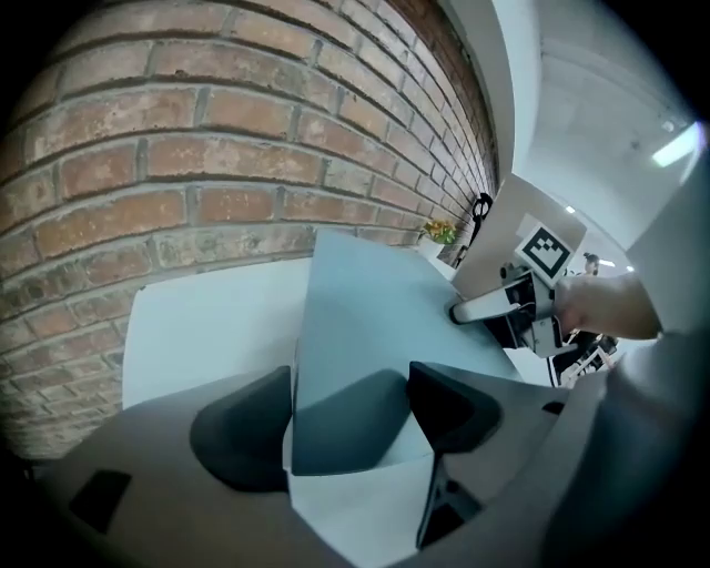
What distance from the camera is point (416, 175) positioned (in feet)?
1.278

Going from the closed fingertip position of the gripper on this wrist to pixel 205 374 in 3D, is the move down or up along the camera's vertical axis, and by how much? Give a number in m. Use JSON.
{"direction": "down", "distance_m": 0.034}

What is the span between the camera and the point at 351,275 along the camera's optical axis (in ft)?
0.485

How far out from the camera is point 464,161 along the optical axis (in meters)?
0.513

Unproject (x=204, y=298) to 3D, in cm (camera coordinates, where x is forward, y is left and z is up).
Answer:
(17.6, 18.6, -1.8)

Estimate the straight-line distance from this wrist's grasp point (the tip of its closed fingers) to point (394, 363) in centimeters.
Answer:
2.3

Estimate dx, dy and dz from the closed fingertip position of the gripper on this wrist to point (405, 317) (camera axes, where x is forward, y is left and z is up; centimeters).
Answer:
(2.0, -3.7, 2.7)

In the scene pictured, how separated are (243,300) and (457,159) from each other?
781 millimetres

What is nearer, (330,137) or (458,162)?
(330,137)

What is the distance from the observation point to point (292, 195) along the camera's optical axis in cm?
23.2

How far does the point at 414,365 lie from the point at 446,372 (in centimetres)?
2.1

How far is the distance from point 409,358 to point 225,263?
27.0 centimetres

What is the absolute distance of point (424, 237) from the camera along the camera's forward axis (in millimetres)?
530

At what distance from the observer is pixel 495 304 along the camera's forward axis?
0.154 meters

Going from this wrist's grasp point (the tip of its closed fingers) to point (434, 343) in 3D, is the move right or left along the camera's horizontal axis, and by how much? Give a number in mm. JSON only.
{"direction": "right", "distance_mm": 60}

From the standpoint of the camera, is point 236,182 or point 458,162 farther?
point 458,162

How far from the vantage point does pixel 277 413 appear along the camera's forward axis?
0.209 ft

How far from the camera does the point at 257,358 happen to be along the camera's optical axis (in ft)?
0.510

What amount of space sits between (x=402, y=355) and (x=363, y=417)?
0.159 ft

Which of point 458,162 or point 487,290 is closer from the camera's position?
point 487,290

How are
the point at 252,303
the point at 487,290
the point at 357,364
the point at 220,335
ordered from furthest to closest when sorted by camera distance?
the point at 487,290
the point at 252,303
the point at 220,335
the point at 357,364

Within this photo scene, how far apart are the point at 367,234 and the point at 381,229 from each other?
50 mm

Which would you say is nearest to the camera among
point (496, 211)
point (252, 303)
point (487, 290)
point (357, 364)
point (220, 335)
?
point (357, 364)

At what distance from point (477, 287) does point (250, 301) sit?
49.0 cm

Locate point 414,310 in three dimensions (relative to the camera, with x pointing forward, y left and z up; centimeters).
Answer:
(13.9, -5.6, -2.2)

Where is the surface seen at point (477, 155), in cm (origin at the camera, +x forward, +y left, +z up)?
(56.7, -61.7, 62.2)

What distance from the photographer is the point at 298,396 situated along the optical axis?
7.5 centimetres
